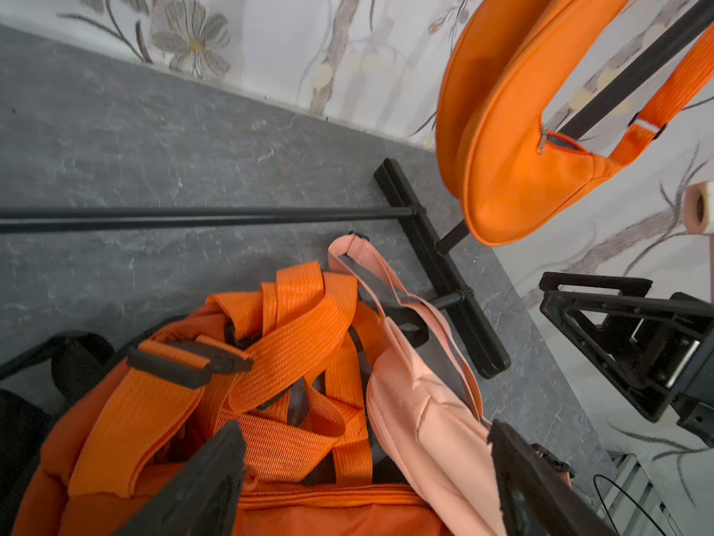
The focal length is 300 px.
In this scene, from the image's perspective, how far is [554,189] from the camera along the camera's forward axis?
0.256 meters

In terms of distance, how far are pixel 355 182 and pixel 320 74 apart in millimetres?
194

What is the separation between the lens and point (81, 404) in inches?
5.76

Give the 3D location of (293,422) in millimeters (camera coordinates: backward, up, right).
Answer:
(-269, -128, -55)

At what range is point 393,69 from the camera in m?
0.564

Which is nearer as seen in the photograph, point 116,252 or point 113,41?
point 116,252

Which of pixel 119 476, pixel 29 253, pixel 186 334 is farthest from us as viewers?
pixel 29 253

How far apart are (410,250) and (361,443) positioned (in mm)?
285

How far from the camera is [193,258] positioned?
0.997 ft

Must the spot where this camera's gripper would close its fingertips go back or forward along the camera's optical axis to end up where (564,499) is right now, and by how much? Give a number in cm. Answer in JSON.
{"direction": "back", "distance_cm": 3.2}

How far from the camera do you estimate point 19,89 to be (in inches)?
11.87

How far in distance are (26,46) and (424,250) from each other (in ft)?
1.696

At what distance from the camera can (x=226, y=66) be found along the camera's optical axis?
46.4 cm

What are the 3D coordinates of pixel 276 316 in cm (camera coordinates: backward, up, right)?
(-22.2, -3.3, -5.8)

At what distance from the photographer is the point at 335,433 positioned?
0.793 ft

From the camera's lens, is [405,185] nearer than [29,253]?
No

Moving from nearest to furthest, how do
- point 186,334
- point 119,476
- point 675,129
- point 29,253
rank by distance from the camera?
1. point 119,476
2. point 186,334
3. point 29,253
4. point 675,129

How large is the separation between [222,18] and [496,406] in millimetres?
635

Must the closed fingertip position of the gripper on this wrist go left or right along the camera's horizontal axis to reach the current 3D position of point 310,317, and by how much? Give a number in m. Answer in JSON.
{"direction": "left", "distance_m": 0.037}

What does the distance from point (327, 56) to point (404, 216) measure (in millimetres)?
289

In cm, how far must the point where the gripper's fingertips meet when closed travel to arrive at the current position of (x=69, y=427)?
14.0

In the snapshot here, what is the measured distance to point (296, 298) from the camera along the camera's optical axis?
9.12 inches

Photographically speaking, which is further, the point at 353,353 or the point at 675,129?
the point at 675,129

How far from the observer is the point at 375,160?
573 mm

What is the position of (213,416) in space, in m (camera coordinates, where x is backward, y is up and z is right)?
(-0.185, -0.084, -0.086)

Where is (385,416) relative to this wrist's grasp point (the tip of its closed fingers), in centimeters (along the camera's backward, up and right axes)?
(-16.3, -7.1, 2.1)

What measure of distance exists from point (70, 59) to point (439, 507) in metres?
0.561
